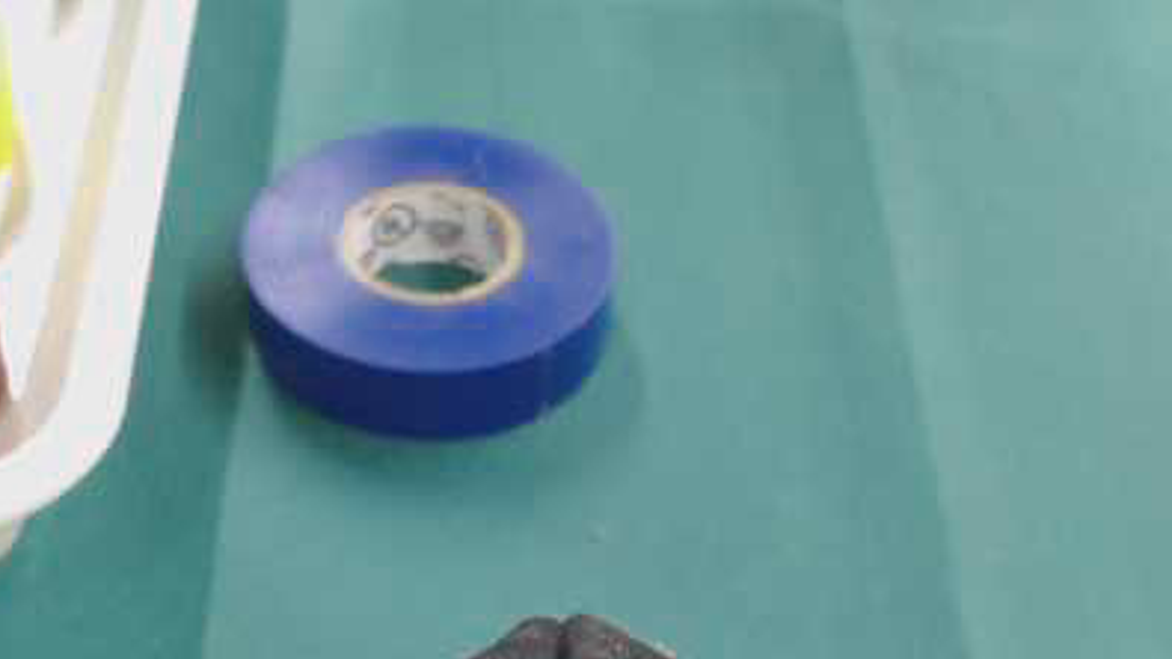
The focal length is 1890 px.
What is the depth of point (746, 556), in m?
0.34
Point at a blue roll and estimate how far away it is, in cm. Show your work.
Pixel: (425, 265)
Opposite edges: (247, 283), (609, 283)
Size in the image = 609 - 247 = 362 px
True size ≈ 6.8 cm
Depth = focal length × true size / size in the image = 1890 × 6.8 / 362 = 35.5 cm
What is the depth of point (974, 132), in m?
0.43
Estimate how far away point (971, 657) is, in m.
0.33
